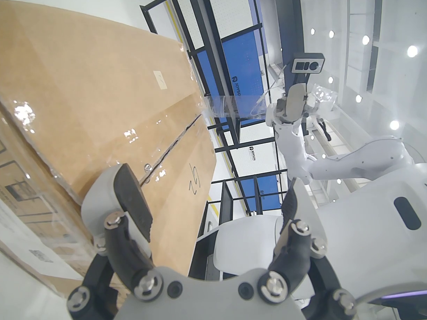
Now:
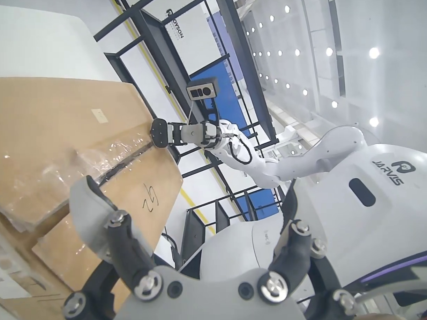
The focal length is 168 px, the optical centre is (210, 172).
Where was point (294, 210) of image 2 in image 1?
on the gripper
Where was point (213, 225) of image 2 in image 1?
[216, 204]
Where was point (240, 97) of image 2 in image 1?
[264, 73]
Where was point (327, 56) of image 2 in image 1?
[362, 45]
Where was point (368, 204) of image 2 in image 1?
[412, 228]
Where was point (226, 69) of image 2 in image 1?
[256, 40]
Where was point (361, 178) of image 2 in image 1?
[410, 199]
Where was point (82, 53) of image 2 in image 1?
[117, 1]
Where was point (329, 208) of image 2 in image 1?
[369, 222]
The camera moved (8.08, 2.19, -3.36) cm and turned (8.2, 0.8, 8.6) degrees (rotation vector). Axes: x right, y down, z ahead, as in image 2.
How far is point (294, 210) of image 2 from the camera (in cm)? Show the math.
In image 1: it moves with the camera, so can't triangulate
Depth ≈ 9.2 cm
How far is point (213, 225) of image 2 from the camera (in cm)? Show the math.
In image 1: (216, 204)
Lens distortion: small
Without the rotation = (216, 204) rotated by (-8.2, -0.8, -8.6) degrees = (221, 229)
Shift in x = 221 − 213 = 8 px, too small to triangulate
Depth ≈ 220.9 cm
